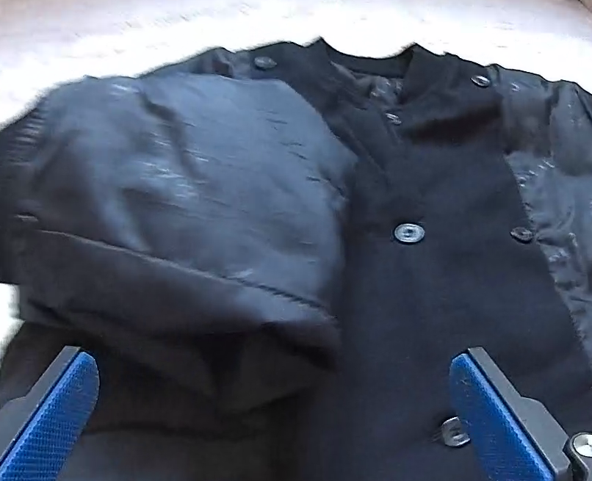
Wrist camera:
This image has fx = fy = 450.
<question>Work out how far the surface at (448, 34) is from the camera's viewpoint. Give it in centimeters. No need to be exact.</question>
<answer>48 cm</answer>
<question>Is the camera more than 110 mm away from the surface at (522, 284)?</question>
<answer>yes</answer>
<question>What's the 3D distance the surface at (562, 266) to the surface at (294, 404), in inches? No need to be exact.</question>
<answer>7 in</answer>
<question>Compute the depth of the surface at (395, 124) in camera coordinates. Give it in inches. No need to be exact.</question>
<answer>13 in</answer>
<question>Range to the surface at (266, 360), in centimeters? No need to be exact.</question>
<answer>19 cm</answer>
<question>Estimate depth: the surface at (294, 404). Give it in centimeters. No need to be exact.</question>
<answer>19 cm</answer>
